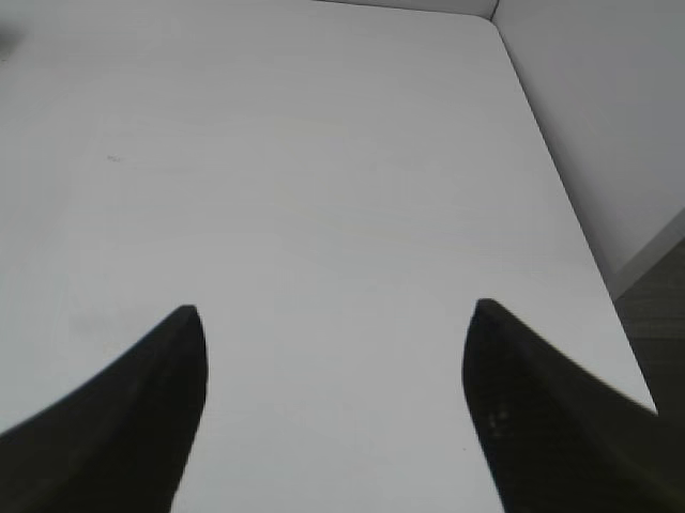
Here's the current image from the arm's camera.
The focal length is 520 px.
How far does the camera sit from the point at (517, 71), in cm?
approx. 63.2 cm
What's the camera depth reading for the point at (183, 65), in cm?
approx. 52.9 cm
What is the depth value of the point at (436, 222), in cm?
approx. 44.8 cm
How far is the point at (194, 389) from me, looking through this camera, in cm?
approx. 11.0 cm
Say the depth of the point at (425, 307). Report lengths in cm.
approx. 39.6 cm
